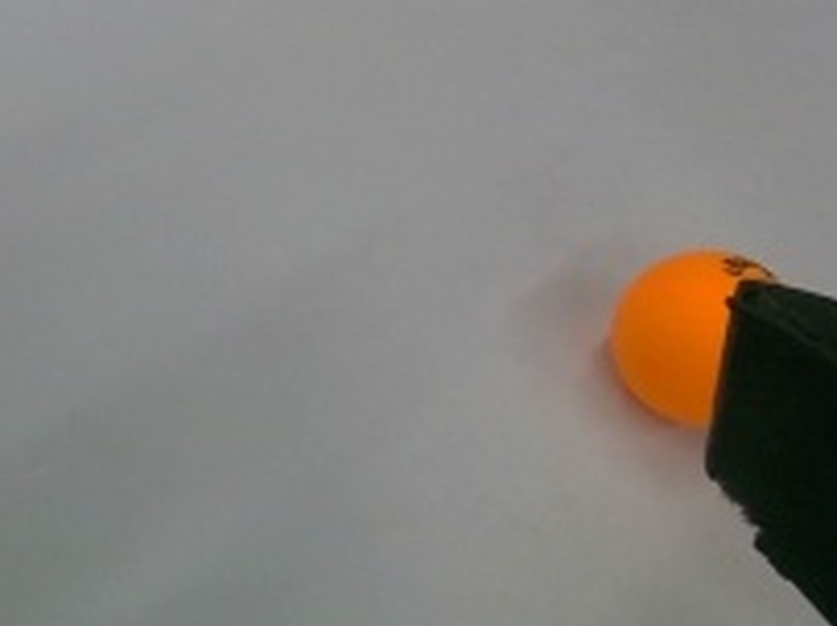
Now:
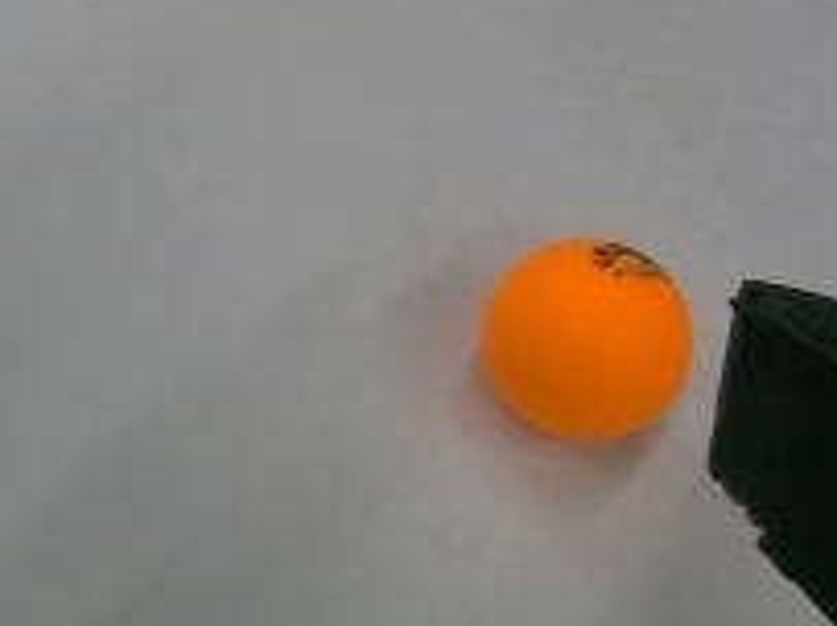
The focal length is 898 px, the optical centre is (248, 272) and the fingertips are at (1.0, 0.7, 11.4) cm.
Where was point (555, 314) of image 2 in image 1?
[685, 314]
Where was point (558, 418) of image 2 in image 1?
[679, 405]
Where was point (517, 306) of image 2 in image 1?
[648, 307]
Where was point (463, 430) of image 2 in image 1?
[581, 417]
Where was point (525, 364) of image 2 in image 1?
[653, 358]
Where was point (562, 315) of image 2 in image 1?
[693, 315]
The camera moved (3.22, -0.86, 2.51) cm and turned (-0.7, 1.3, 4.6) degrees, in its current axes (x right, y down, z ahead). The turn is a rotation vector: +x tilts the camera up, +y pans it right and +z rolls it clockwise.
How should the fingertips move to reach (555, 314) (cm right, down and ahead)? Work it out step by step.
Same point in image 1: (685, 314)
Lens distortion: small
Without the rotation = (685, 314) rotated by (0.7, -1.3, -4.6) degrees = (661, 269)
Disparity in x = 661 - 555 = 106 px
Pixels from centre = 661 - 248 = 413 px
Depth = (focal length * move right - pixels from centre * move ahead) / disparity = (898 * 3.22 - 413 * 2.51) / 106 = (2891.56 - 1036.63) / 106 = 1854.93 / 106 = 17.5 cm
Right of the camera = (x - centre x) * depth / focal length = (555 - 248) * 17.5 / 898 = 6.0 cm
Down from the camera = (y - centre y) * depth / focal length = (314 - 272) * 17.5 / 898 = 0.8 cm
From the fingertips = (right, down, depth) - fingertips = (6.0, 0.8, 17.5) - (1.0, 0.7, 11.4) = (5.0, 0.1, 6.1) cm
Between the fingers? no
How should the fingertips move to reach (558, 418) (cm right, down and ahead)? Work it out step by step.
Same point in image 1: (679, 405)
Lens distortion: small
Without the rotation = (679, 405) rotated by (0.7, -1.3, -4.6) degrees = (662, 359)
Disparity in x = 662 - 558 = 104 px
Pixels from centre = 662 - 248 = 414 px
Depth = (focal length * move right - pixels from centre * move ahead) / disparity = (898 * 3.22 - 414 * 2.51) / 104 = (2891.56 - 1039.14) / 104 = 1852.42 / 104 = 17.8 cm
Right of the camera = (x - centre x) * depth / focal length = (558 - 248) * 17.8 / 898 = 6.1 cm
Down from the camera = (y - centre y) * depth / focal length = (418 - 272) * 17.8 / 898 = 2.9 cm
From the fingertips = (right, down, depth) - fingertips = (6.1, 2.9, 17.8) - (1.0, 0.7, 11.4) = (5.1, 2.2, 6.4) cm
Between the fingers? no
